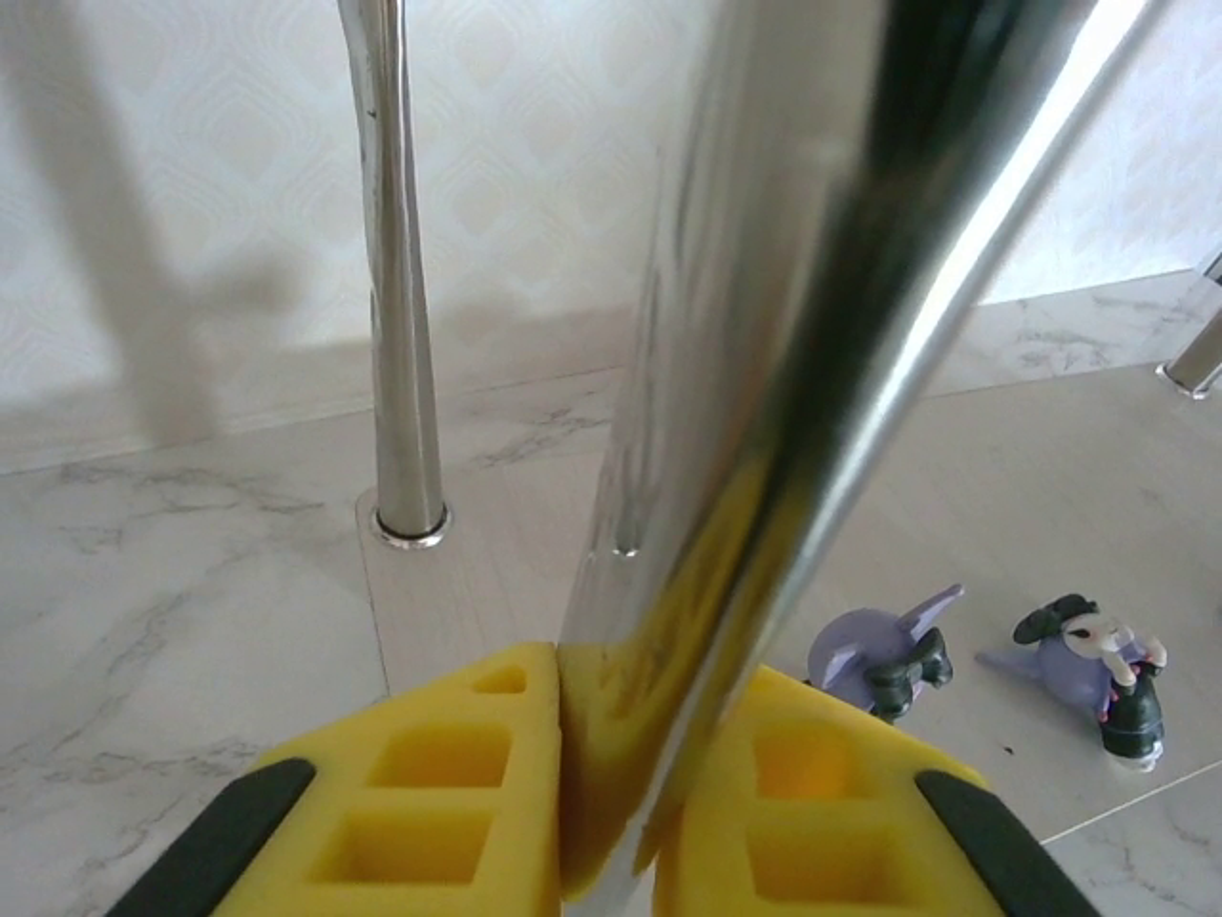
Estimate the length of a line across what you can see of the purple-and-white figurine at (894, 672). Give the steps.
Real size ≈ 3.2 cm
Edge pixels: (879, 610), (904, 711)
Apparent size = √((904 - 879)² + (711 - 610)²) = 104 px
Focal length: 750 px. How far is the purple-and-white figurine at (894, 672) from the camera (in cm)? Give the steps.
Depth = focal length · real size / apparent size = 750 · 3.2 / 104 = 23.1 cm
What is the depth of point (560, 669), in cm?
8.1
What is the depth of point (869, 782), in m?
0.061
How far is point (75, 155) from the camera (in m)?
0.271
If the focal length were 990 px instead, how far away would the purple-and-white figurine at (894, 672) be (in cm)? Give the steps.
Depth = focal length · real size / apparent size = 990 · 3.2 / 104 = 30.5 cm
